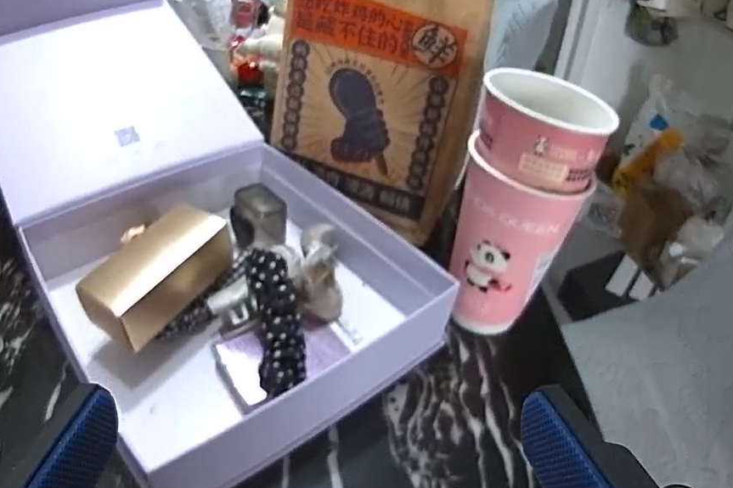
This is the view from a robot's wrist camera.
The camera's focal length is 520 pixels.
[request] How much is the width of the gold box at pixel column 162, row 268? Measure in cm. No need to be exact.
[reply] approximately 6cm
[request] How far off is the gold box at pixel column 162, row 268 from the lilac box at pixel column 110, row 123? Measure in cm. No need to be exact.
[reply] approximately 17cm
